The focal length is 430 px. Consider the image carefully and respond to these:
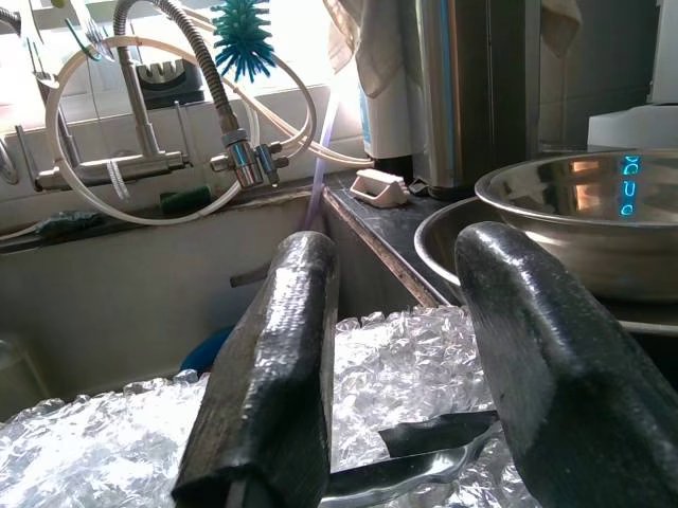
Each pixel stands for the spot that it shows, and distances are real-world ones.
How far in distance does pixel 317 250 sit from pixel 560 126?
0.643m

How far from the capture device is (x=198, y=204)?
0.531 metres

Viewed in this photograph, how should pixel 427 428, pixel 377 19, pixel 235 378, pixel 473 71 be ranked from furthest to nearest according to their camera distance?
1. pixel 377 19
2. pixel 473 71
3. pixel 427 428
4. pixel 235 378

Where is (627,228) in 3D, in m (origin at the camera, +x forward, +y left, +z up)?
(0.157, -0.110, 0.008)

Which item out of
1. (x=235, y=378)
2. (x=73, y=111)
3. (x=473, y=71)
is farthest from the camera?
(x=73, y=111)

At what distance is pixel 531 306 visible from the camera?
0.065 meters

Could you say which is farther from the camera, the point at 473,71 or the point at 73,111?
the point at 73,111

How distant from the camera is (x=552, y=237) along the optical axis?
188 millimetres

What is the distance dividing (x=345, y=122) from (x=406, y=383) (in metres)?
0.504

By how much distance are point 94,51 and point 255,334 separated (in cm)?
54.9

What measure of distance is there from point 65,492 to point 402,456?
91 millimetres

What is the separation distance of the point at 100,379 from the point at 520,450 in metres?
0.627

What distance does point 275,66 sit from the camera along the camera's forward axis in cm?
38.7

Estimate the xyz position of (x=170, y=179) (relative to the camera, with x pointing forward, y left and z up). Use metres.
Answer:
(0.539, 0.217, 0.092)

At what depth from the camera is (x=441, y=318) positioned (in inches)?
5.91

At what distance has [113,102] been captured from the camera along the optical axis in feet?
1.793

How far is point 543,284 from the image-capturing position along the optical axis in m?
0.067

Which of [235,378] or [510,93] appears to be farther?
[510,93]

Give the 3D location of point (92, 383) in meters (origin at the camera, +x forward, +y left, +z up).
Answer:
(0.566, 0.335, -0.183)

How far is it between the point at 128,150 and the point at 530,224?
1.719 feet

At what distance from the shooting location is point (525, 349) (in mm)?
65

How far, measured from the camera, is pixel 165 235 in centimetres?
53.6

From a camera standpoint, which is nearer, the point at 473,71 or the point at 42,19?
the point at 473,71
